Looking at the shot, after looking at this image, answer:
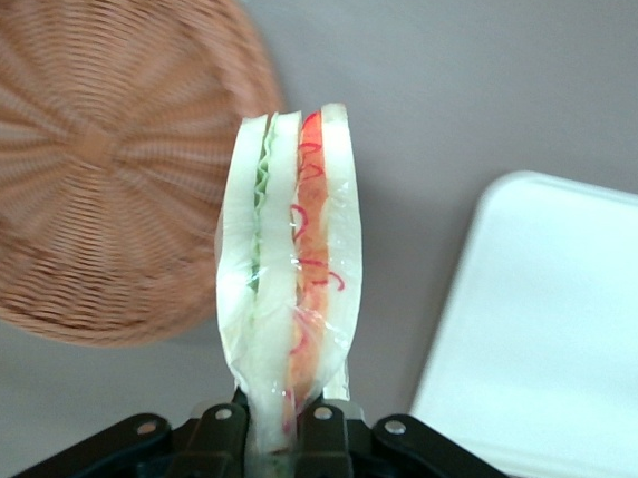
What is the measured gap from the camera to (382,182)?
33.4cm

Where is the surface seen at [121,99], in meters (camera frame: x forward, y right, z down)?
(0.313, -0.144, -0.101)

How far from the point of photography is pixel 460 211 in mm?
337

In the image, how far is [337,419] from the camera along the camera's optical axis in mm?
114

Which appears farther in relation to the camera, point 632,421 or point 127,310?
point 632,421

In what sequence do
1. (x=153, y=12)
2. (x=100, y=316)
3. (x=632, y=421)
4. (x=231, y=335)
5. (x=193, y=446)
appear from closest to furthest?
(x=193, y=446) → (x=231, y=335) → (x=153, y=12) → (x=100, y=316) → (x=632, y=421)

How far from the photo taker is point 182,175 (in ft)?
1.07

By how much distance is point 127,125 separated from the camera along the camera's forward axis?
318 mm

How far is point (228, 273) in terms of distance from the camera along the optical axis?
13.7 centimetres

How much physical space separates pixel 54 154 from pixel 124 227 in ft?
0.25

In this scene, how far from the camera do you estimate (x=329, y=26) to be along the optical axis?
305 mm

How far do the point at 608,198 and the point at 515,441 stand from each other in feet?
0.75

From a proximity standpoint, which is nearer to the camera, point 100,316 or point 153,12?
point 153,12

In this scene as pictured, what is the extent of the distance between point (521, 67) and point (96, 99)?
1.010 ft

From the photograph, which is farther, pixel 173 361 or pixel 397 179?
pixel 173 361

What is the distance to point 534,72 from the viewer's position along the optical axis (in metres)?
0.31

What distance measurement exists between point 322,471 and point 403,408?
0.33 m

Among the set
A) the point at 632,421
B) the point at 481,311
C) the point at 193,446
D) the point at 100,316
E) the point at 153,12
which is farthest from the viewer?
the point at 632,421

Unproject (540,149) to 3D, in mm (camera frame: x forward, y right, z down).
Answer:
(322, 166, -67)

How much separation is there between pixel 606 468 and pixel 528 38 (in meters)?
0.38

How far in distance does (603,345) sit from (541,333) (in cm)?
5.5

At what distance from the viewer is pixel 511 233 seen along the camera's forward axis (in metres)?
0.34

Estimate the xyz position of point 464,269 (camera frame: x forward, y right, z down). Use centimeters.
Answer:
(34.5, 11.6, 2.4)
